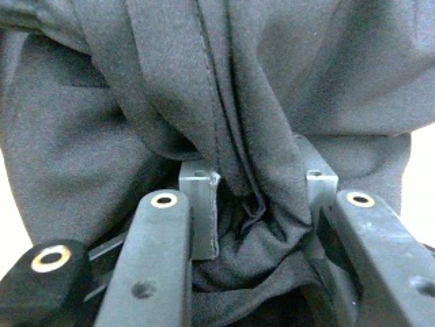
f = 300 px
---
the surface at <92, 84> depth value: 3.2 inches
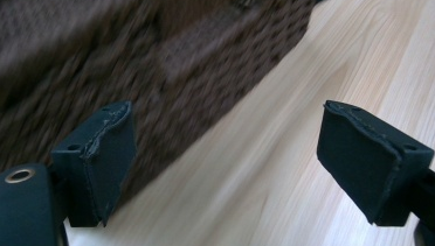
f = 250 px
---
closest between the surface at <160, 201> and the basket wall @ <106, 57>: The basket wall @ <106, 57>
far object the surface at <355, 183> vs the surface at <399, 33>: The surface at <399, 33>
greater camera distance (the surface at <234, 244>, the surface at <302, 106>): The surface at <302, 106>
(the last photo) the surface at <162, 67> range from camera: 5.4 inches
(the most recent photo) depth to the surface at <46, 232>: 1.9 inches
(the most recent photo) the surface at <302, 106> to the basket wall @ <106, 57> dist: 6.2 inches
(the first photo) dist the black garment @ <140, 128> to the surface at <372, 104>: 2.9 inches
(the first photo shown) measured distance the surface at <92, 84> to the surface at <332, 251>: 3.0 inches
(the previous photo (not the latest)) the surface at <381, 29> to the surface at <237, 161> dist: 2.3 inches
